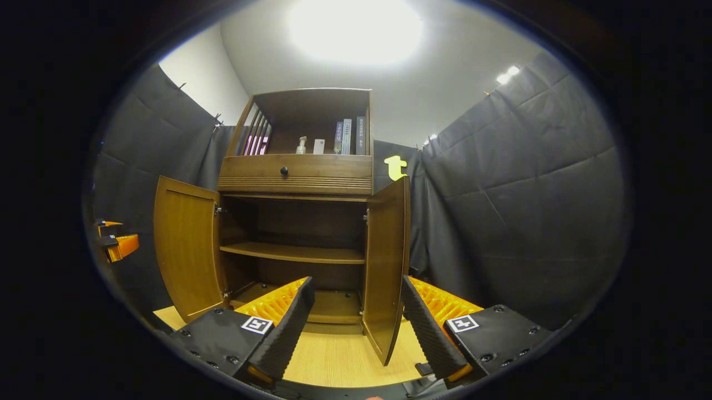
| distance camera to the point at 421,199 | 4.4 ft |
| camera range to the point at 441,164 | 3.7 ft |
| depth to the point at 303,128 | 2.7 ft |
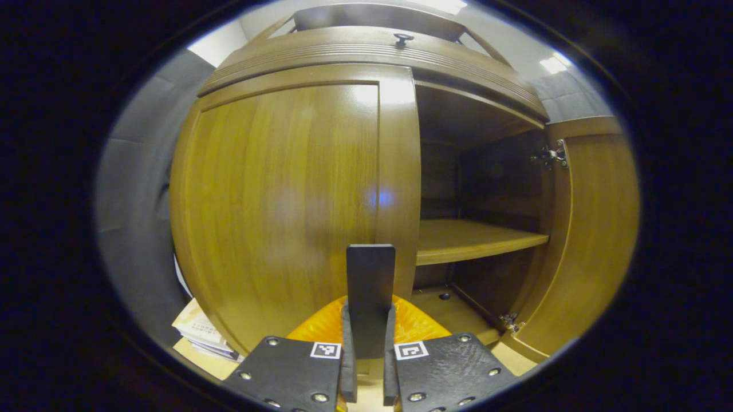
| distance camera to the point at 417,297 | 1.0 ft |
| camera range to the point at 419,302 | 0.9 ft |
| depth to the point at 402,286 | 0.4 ft |
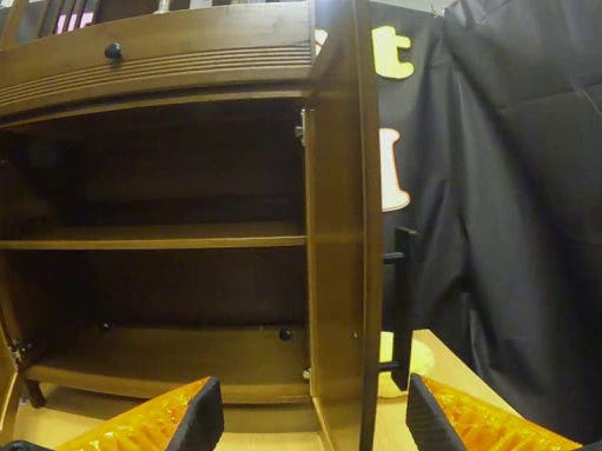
| distance camera to the point at 562,306 | 2.5 ft |
| camera range to the point at 381,280 | 0.7 ft |
| depth to the point at 160,337 | 2.4 ft |
